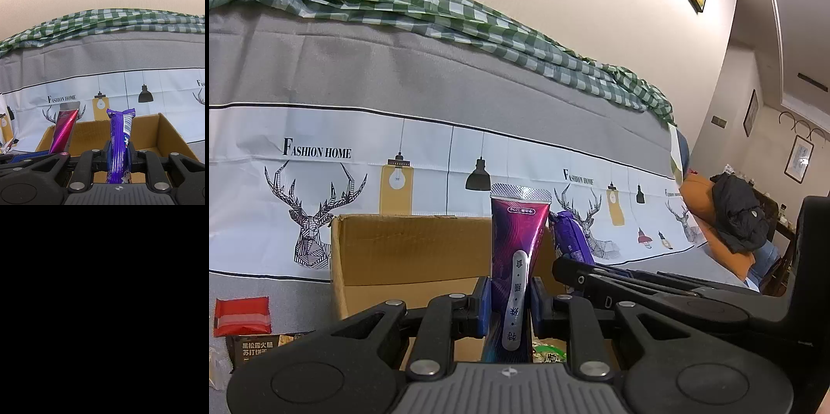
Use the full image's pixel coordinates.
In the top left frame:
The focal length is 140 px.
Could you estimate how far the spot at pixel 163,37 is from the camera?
Around 51.3 cm

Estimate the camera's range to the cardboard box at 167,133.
Around 29.1 cm

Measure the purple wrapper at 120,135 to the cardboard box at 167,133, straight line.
Around 20.7 cm

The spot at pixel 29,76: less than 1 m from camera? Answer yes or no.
Yes

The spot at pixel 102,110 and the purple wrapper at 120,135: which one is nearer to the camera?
The purple wrapper at 120,135

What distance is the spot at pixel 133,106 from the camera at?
Around 52.1 cm

